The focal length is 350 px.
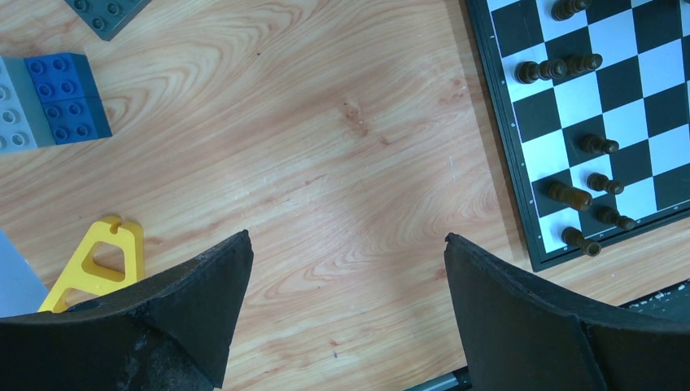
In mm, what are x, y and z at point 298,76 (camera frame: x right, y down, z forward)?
(-43, -100, 288)

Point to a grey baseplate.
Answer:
[106, 13]

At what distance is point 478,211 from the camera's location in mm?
329

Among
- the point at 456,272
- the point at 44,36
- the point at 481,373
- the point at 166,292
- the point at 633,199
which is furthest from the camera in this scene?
the point at 633,199

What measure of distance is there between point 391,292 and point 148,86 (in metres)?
0.281

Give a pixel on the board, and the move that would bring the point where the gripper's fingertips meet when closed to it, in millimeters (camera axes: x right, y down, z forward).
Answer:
(644, 81), offset (241, -113, 136)

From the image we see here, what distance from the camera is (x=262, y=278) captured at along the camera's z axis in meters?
0.334

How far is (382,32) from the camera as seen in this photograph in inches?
11.14

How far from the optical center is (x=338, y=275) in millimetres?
338

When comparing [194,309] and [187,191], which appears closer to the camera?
[194,309]

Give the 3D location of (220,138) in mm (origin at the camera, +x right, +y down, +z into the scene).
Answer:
(-110, -51, 297)

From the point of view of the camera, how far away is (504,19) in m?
0.267

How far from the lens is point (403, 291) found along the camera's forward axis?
13.65 inches

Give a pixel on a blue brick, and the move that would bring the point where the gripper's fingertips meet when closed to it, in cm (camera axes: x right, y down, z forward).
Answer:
[64,98], offset (-21.6, -9.4, 11.4)

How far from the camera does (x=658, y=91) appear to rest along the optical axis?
0.288 metres

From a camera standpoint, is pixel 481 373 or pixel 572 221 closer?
pixel 481 373

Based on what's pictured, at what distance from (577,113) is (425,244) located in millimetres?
169

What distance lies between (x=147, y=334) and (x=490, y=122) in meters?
0.302

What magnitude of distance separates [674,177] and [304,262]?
0.342m

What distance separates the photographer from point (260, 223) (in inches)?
12.56
